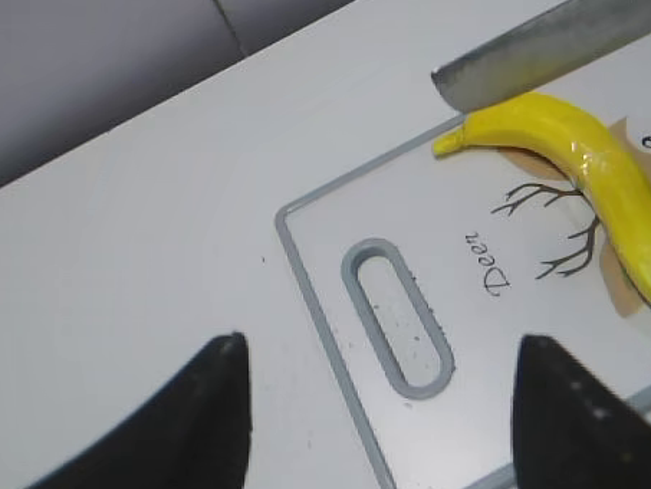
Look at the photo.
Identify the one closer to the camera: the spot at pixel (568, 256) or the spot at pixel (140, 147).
The spot at pixel (568, 256).
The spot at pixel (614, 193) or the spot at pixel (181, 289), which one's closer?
The spot at pixel (614, 193).
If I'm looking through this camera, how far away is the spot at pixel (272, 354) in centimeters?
45.3 cm.
